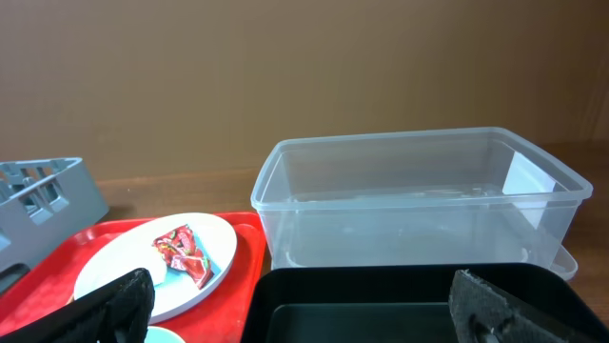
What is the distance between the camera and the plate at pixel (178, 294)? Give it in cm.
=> 34.2 cm.
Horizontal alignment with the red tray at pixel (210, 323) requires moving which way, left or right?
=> Left.
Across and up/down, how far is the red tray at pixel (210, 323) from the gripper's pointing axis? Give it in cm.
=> Left: 9.2 cm and down: 19.7 cm.
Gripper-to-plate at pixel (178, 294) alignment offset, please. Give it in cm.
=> Left: 13.8 cm and down: 19.7 cm.
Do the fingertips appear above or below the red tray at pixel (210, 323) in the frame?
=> Above.
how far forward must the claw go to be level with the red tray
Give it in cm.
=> 14.5 cm.
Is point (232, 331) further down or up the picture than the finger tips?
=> Down.
